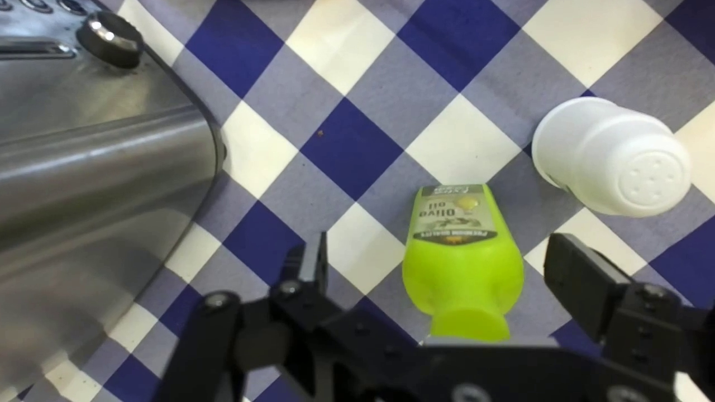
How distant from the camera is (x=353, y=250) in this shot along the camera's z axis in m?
0.246

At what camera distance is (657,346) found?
8.8 centimetres

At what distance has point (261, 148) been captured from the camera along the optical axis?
24.1 cm

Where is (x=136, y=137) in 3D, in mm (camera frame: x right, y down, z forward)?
(-96, -28, 177)

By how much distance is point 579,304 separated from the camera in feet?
0.455

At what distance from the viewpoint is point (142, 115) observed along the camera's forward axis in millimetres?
186

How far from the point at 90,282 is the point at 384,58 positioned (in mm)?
178

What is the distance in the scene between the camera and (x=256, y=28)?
0.732 feet

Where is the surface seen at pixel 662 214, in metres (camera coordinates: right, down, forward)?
(0.153, 0.007, 0.207)

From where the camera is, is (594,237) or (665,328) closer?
(665,328)

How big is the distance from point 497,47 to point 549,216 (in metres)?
0.091

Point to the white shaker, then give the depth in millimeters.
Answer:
[612,157], 140 millimeters

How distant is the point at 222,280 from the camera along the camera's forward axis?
27.0cm

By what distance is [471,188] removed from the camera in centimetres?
20.8

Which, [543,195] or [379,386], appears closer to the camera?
[379,386]

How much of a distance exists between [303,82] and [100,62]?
3.75 inches

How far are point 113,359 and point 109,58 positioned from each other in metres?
0.230

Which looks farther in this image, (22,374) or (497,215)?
(22,374)
